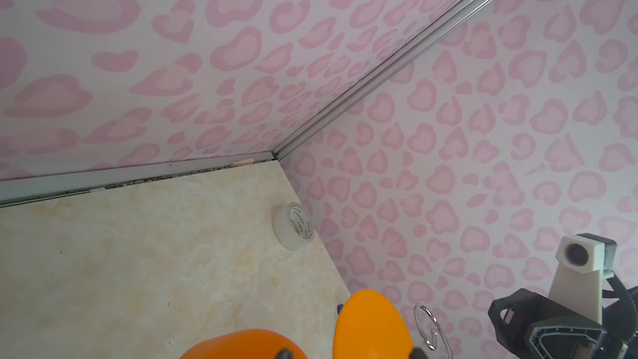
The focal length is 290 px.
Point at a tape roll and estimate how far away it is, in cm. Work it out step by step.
Pixel: (295, 238)
Edges: (282, 207), (303, 245)
Span in the image = √((303 - 282)² + (245 - 207)²) = 43 px
Physical span ≈ 9.2 cm
Distance = focal length × physical span / span in the image = 290 × 9.2 / 43 = 62.0 cm
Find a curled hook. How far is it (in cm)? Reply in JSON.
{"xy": [418, 306], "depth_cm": 81.3}
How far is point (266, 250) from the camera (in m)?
0.601
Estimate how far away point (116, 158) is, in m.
0.421
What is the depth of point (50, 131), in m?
0.306
